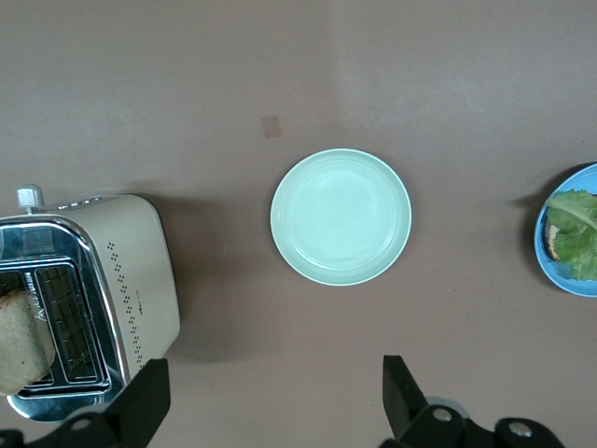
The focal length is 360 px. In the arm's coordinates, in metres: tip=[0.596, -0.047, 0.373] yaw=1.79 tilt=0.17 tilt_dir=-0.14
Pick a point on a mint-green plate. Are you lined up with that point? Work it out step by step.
Mint-green plate: at (340, 217)
Going straight down, the gripper lands at: (309, 207)
Offset right in the picture ≈ 0.045 m
Offset up in the picture ≈ -0.014 m
Picture right, in the arm's axes = (cos(yaw), sin(yaw)) = (cos(1.79), sin(1.79)) = (-0.217, 0.976)
Picture up, in the arm's axes = (-sin(yaw), cos(yaw)) = (-0.976, -0.217)
Move = offset right · picture right + offset up · picture up = 0.045 · (-0.217, 0.976) + (-0.014) · (-0.976, -0.217) = (0.004, 0.047) m
Target = tip + move = (0.596, -0.047) + (0.004, 0.047) = (0.600, 0.000) m
Distance to move = √(0.004² + 0.047²) = 0.047 m
Lined up (within 0.02 m)? 0.047 ≥ 0.02, so no
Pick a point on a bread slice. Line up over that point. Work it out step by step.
Bread slice: at (28, 352)
Going straight down, the gripper lands at: (309, 207)
Offset right in the picture ≈ -0.307 m
Offset up in the picture ≈ -0.125 m
Picture right, in the arm's axes = (cos(yaw), sin(yaw)) = (cos(1.79), sin(1.79)) = (-0.217, 0.976)
Picture up, in the arm's axes = (-sin(yaw), cos(yaw)) = (-0.976, -0.217)
Move = offset right · picture right + offset up · picture up = -0.307 · (-0.217, 0.976) + (-0.125) · (-0.976, -0.217) = (0.189, -0.273) m
Target = tip + move = (0.596, -0.047) + (0.189, -0.273) = (0.785, -0.320) m
Distance to move = √(0.189² + (-0.273)²) = 0.332 m
Lined up to begin with (within 0.02 m)? 0.332 ≥ 0.02, so no
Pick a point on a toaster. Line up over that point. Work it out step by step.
Toaster: at (90, 259)
Going straight down, the gripper lands at: (309, 207)
Offset right in the picture ≈ -0.224 m
Offset up in the picture ≈ -0.019 m
Picture right, in the arm's axes = (cos(yaw), sin(yaw)) = (cos(1.79), sin(1.79)) = (-0.217, 0.976)
Picture up, in the arm's axes = (-sin(yaw), cos(yaw)) = (-0.976, -0.217)
Move = offset right · picture right + offset up · picture up = -0.224 · (-0.217, 0.976) + (-0.019) · (-0.976, -0.217) = (0.067, -0.215) m
Target = tip + move = (0.596, -0.047) + (0.067, -0.215) = (0.663, -0.262) m
Distance to move = √(0.067² + (-0.215)²) = 0.225 m
Lined up to begin with (within 0.02 m)? 0.225 ≥ 0.02, so no
